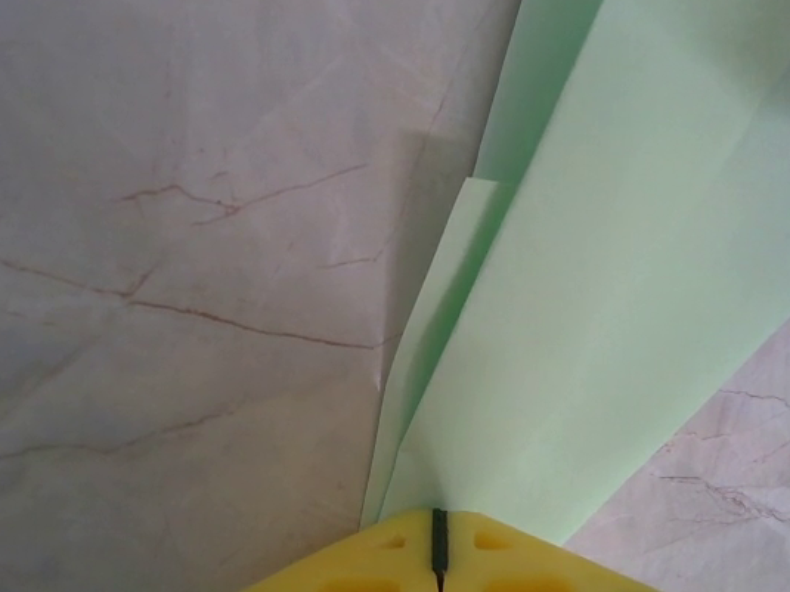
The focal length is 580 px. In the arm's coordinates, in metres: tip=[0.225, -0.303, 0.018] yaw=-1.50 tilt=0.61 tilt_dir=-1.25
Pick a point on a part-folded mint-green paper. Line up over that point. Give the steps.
Part-folded mint-green paper: pixel (675, 109)
Where the gripper would land: (431, 535)
Offset right in the image ≈ 0.049 m
Offset up in the image ≈ 0.067 m
Image right, in the arm's axes = (cos(yaw), sin(yaw)) = (cos(-1.50), sin(-1.50)) = (0.071, -0.997)
Image up, in the arm's axes = (-sin(yaw), cos(yaw)) = (0.997, 0.071)
Move = offset right × image right + offset up × image up = 0.049 × (0.071, -0.997) + 0.067 × (0.997, 0.071) = (0.070, -0.044) m
Target = tip + move = (0.225, -0.303) + (0.070, -0.044) = (0.295, -0.347) m
Length of the move = √(0.070² + (-0.044)²) = 0.083 m
Lined up already (within 0.02 m)? 0.083 ≥ 0.02, so no
